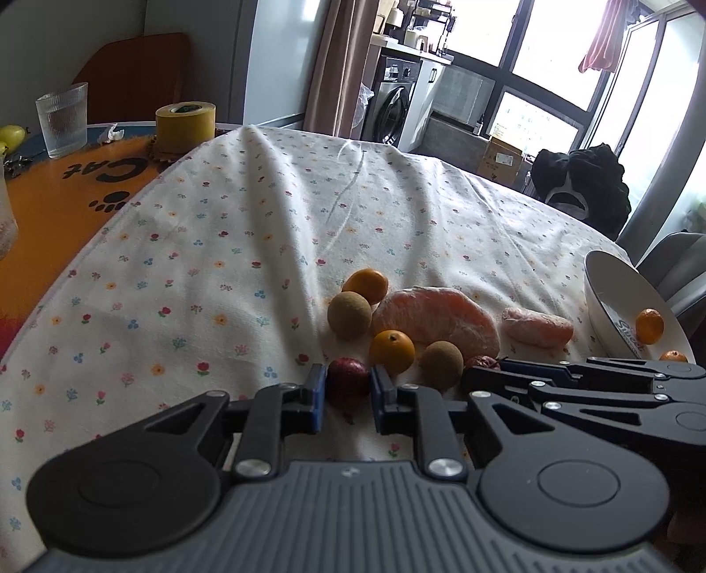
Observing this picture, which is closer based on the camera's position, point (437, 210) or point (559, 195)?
point (437, 210)

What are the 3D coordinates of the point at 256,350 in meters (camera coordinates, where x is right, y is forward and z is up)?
(-0.052, 0.176, -0.031)

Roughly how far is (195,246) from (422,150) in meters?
2.778

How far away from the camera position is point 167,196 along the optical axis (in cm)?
25.2

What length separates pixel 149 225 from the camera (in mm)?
225

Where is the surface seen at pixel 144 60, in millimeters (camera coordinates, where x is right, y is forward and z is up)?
(-599, 631, 686)

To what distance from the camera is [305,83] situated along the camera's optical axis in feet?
3.091

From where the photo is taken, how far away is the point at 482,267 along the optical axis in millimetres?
287

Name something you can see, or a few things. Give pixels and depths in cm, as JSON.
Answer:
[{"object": "tabletop", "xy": [273, 229], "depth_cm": 24.8}, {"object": "dark red fruit", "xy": [347, 383], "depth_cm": 14.2}, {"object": "white bowl", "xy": [604, 291], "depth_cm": 30.1}]

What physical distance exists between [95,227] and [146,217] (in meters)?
0.057

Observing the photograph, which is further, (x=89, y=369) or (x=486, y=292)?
(x=486, y=292)

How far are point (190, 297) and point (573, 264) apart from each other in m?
0.411

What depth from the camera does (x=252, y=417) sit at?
0.080m

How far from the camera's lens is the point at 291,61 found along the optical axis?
81.8 cm

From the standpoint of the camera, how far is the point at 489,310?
0.798 ft

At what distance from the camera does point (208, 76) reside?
715mm

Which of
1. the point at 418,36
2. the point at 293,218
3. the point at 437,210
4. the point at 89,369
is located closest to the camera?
the point at 89,369

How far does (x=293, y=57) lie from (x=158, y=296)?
0.967 m
